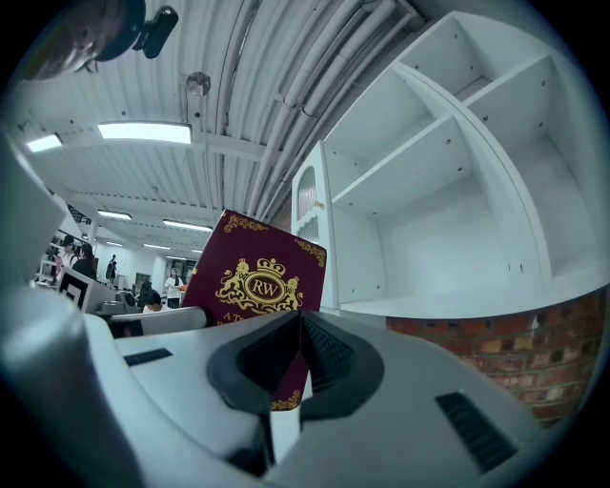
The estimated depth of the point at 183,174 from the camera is 71.3 inches.
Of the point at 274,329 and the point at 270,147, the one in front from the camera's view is the point at 274,329.
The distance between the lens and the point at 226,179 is 82.4 inches.
